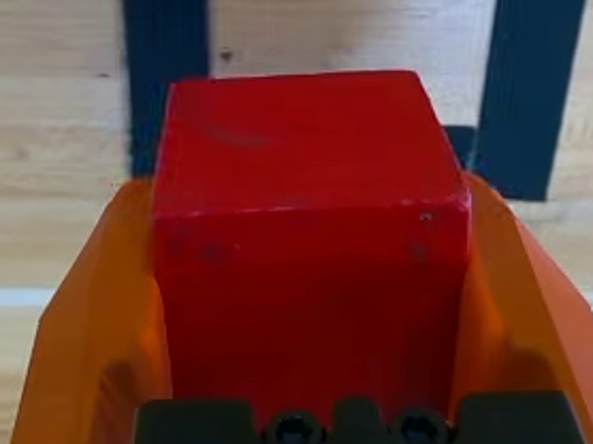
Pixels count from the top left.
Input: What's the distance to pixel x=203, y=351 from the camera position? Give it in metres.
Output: 0.116
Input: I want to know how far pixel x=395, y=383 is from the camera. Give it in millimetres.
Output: 122
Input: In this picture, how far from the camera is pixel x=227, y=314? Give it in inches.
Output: 4.4
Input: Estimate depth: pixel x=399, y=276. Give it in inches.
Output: 4.4
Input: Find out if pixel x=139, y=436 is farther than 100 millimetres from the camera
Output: no
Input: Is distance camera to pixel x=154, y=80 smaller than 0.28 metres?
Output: yes
